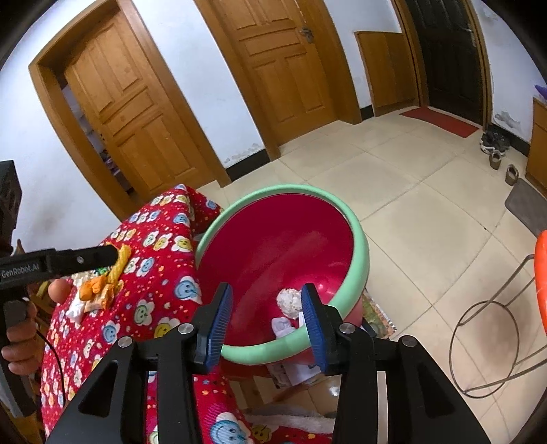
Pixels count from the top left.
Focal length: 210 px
camera depth of the tissue at (282, 324) - 0.38 metres.
far object the spot at pixel (393, 189) vs the spot at pixel (227, 142) - The spot at pixel (227, 142).
nearest to cam (the spot at pixel (377, 70)|the spot at pixel (215, 64)) - The spot at pixel (215, 64).
the spot at pixel (209, 183) distance from lens - 1.76 metres.
more distant: the spot at pixel (267, 243) or the spot at pixel (139, 317) - The spot at pixel (267, 243).
